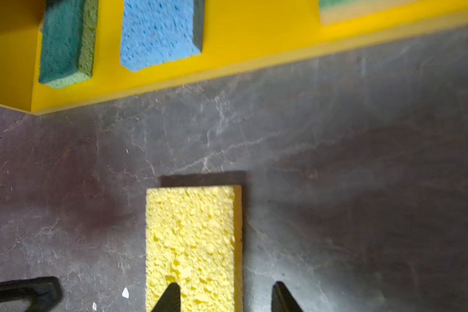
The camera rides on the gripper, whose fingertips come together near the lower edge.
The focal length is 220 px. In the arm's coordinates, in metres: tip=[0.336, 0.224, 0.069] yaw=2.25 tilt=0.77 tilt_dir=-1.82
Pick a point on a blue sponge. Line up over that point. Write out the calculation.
Blue sponge: at (164, 6)
Where the gripper would land: (263, 262)
Offset right in the picture ≈ -0.060 m
Offset up in the picture ≈ 0.173 m
Picture right, in the arm's axes = (cos(yaw), sin(yaw)) = (cos(2.25), sin(2.25)) = (-0.628, 0.778)
Picture up, in the arm's axes = (-sin(yaw), cos(yaw)) = (-0.778, -0.628)
Move = offset right × picture right + offset up × picture up = -0.060 × (-0.628, 0.778) + 0.173 × (-0.778, -0.628) = (-0.097, -0.155) m
Target = tip + move = (0.336, 0.224) + (-0.097, -0.155) = (0.239, 0.069) m
Distance to move = √((-0.097)² + (-0.155)²) = 0.183 m
Lined up before the move (within 0.02 m)? 0.183 ≥ 0.02, so no
